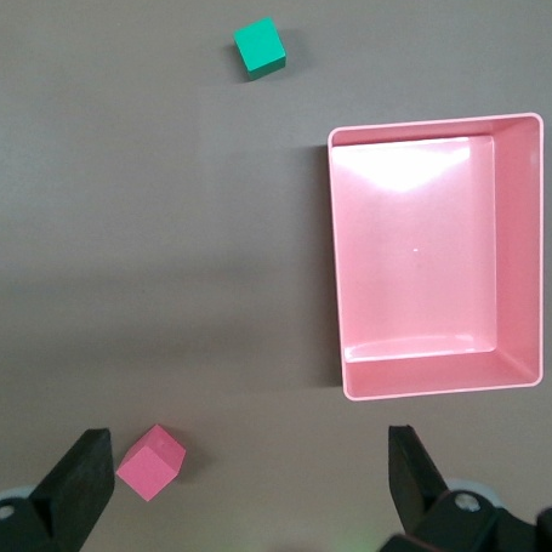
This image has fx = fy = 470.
Operator: open gripper how much for the green cube seen at (259, 41)?
A. 5.0 cm
B. 10.9 cm
Robot: A. 5.0 cm
Operator: Let me know the depth of the green cube seen at (259, 41).
A. 27.6 cm
B. 55.2 cm
Robot: B. 55.2 cm
Operator: What's the camera depth reading for the pink bin seen at (439, 199)?
A. 62.8 cm
B. 119.3 cm
C. 33.0 cm
Robot: A. 62.8 cm
